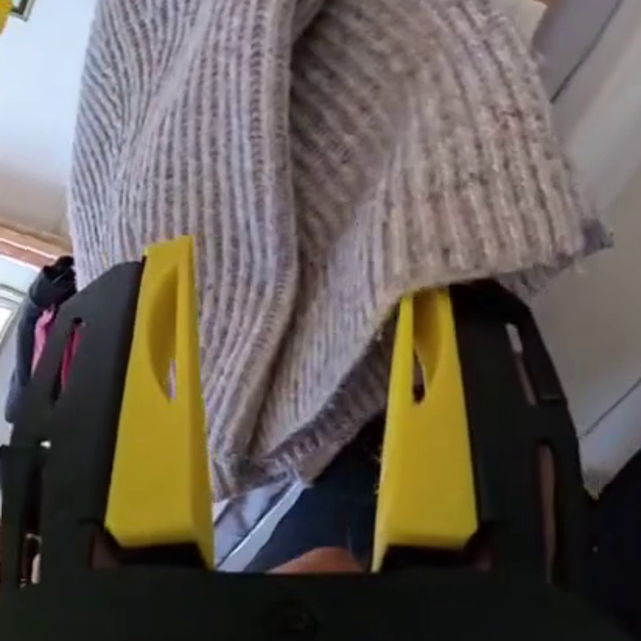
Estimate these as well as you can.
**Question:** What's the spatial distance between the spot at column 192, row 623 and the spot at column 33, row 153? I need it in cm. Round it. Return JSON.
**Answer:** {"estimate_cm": 291}

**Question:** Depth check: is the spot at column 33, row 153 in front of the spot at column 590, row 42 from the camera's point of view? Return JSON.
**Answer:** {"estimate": false}

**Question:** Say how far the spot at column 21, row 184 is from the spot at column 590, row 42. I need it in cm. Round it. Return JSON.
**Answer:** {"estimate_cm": 297}

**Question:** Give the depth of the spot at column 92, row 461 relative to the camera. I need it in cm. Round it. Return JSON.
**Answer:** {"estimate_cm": 7}

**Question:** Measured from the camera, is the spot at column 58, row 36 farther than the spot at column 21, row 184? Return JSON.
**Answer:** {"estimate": false}

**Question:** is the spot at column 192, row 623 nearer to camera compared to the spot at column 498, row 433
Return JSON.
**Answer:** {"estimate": true}

